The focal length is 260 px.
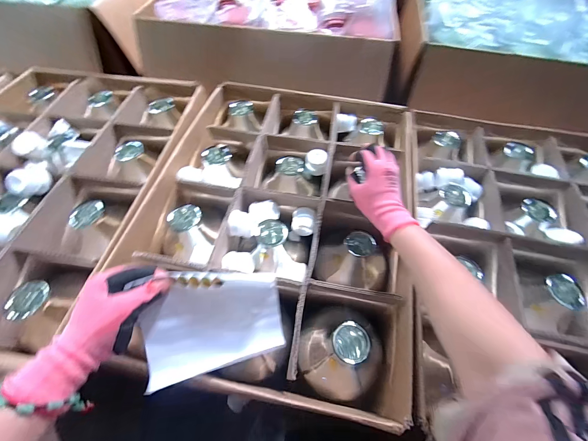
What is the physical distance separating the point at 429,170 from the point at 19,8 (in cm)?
112.9

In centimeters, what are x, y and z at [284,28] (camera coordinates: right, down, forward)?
(-2.3, -48.5, 65.3)

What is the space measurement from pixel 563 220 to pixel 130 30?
1117mm

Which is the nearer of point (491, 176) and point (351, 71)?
point (491, 176)

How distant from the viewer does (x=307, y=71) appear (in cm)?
71.6

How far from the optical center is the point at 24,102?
2.056 feet

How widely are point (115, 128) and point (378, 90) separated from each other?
2.042ft

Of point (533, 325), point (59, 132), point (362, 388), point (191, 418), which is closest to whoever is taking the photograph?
point (362, 388)

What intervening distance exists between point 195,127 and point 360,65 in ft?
1.442

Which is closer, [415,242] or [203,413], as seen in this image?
[415,242]

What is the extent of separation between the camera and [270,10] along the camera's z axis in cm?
64.7

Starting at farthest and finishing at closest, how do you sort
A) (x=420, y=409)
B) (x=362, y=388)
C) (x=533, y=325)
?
(x=533, y=325)
(x=362, y=388)
(x=420, y=409)

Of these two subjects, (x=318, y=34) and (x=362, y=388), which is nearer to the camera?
(x=362, y=388)

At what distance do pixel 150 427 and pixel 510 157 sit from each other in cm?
97.4

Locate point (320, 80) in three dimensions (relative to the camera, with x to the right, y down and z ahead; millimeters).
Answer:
(75, -390, 724)

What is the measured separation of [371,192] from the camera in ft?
1.214

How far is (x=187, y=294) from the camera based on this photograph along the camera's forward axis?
0.959ft

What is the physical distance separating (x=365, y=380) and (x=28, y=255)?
569 mm

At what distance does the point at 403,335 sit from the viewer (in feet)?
1.183

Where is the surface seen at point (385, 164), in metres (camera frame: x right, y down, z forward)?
(0.134, -0.083, 0.383)

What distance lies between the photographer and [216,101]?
0.604m

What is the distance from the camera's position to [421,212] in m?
0.490

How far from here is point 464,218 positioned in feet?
1.601
